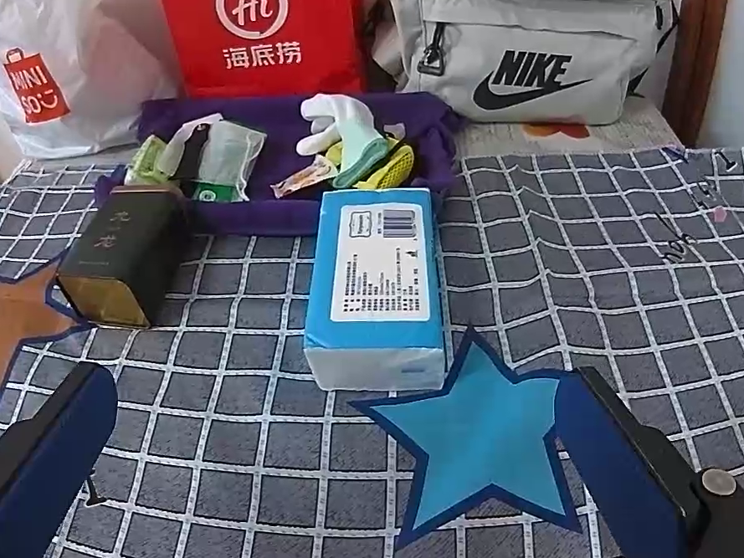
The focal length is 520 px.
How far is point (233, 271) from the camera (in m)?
0.452
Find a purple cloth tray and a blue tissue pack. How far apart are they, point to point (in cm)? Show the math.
Purple cloth tray: pixel (431, 124), depth ≈ 53.7 cm
Blue tissue pack: pixel (375, 301), depth ≈ 33.8 cm
Offset across the image ≈ 17.3 cm
Depth offset = 53.7 − 33.8 = 19.9 cm
Total distance = √(offset across the image² + depth offset²) = √(17.3² + 19.9²) = 26.4 cm
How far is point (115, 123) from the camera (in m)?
0.604
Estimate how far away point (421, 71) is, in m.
0.583
